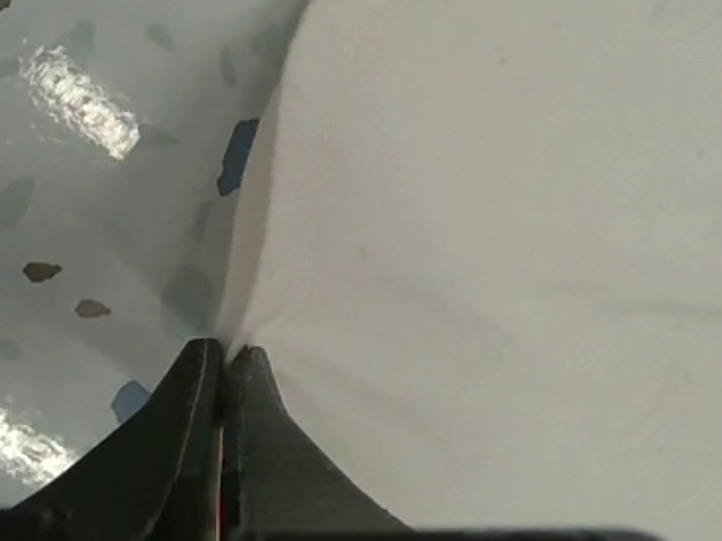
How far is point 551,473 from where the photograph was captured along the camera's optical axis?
0.979 feet

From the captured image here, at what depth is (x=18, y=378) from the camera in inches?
7.17

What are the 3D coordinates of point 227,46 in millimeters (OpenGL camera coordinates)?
(-34, 58, -193)

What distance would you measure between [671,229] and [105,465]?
0.265m

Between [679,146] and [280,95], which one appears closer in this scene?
[280,95]

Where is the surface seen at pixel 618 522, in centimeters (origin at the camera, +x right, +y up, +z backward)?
(10.3, -10.1, -32.7)

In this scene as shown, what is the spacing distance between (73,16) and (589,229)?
0.188 metres

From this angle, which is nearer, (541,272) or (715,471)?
(541,272)

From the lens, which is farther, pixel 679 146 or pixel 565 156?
pixel 679 146

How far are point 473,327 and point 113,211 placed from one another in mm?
128

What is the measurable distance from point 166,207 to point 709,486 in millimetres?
280

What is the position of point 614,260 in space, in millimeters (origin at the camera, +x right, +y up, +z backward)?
(91, 4, -291)

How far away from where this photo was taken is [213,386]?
11.8 centimetres

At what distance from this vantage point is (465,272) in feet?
0.833

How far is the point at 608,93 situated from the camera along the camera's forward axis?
0.270 m

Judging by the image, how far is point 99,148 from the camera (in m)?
0.181

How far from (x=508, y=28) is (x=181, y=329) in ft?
0.445

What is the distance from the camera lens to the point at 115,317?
0.192 meters

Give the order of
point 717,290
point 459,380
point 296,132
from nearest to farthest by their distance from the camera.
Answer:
point 296,132 < point 459,380 < point 717,290

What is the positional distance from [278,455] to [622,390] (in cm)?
24.5

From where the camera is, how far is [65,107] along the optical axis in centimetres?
17.4

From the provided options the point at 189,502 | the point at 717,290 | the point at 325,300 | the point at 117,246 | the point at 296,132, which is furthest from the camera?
the point at 717,290

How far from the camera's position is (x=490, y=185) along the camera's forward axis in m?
0.251
